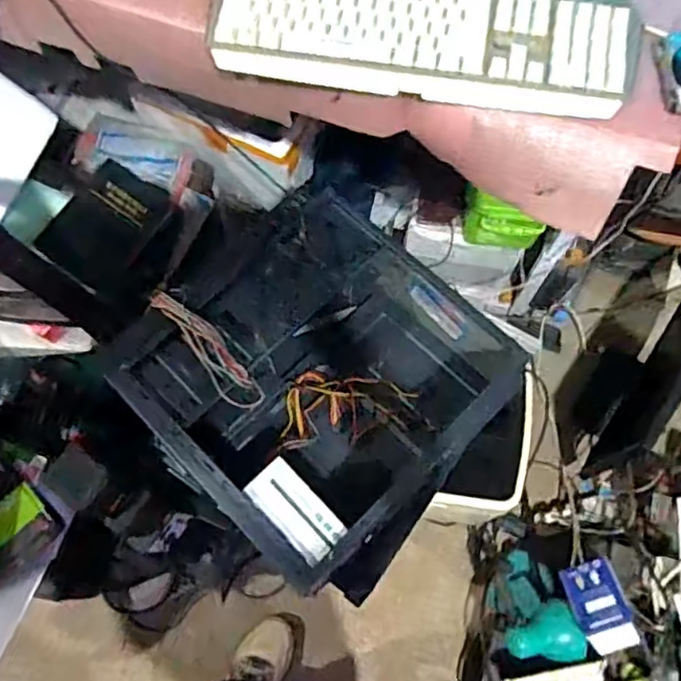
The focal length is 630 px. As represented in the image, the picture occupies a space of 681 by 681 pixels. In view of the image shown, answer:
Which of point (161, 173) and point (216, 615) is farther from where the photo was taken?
point (216, 615)

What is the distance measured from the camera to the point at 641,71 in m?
0.61

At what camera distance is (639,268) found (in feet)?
4.57

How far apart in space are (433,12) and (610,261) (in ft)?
3.06

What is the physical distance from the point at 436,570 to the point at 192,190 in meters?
0.86

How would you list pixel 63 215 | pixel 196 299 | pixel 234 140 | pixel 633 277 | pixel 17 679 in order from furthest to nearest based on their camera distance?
pixel 633 277
pixel 17 679
pixel 234 140
pixel 63 215
pixel 196 299

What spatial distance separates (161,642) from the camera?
1210 mm

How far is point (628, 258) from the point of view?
138.8 cm

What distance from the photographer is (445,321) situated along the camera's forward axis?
0.89 metres

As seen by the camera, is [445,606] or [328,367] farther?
[445,606]

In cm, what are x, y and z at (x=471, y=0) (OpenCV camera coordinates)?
(12.8, -33.3, 61.6)

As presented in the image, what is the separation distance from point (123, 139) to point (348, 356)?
1.805ft

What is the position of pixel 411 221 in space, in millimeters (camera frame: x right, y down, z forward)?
(143, -239, 1265)

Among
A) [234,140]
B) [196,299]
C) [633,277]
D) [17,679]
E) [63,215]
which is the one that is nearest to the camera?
[196,299]

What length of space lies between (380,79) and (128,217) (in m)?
0.52

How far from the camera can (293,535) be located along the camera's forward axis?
2.337 ft

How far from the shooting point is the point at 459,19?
0.61 meters

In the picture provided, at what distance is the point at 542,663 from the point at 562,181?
777 millimetres

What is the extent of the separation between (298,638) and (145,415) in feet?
2.20

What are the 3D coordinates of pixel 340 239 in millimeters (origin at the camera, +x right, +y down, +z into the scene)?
(1, -134, 830)

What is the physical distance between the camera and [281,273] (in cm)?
80.6

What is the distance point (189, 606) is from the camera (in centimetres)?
122.8

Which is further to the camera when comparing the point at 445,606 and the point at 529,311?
the point at 529,311
